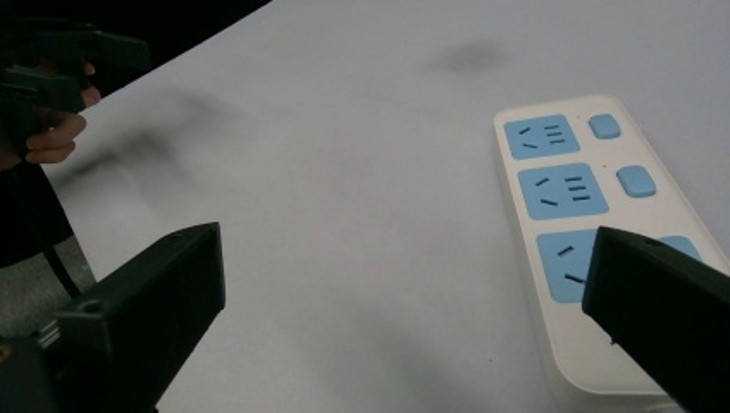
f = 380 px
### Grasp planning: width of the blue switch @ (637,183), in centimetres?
Around 1.4 cm.

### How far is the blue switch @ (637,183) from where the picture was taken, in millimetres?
Around 171 mm.

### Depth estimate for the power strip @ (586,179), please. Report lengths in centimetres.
Around 18.2 cm.

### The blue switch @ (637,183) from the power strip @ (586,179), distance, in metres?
Around 0.021 m.

